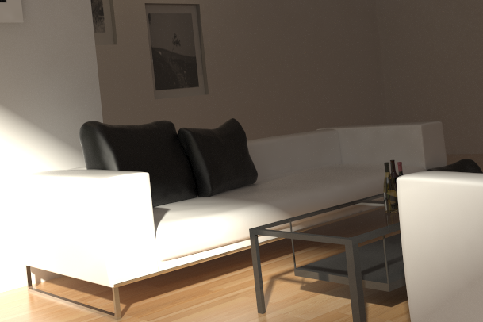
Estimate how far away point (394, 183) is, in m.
3.775
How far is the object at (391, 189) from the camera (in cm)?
361.9
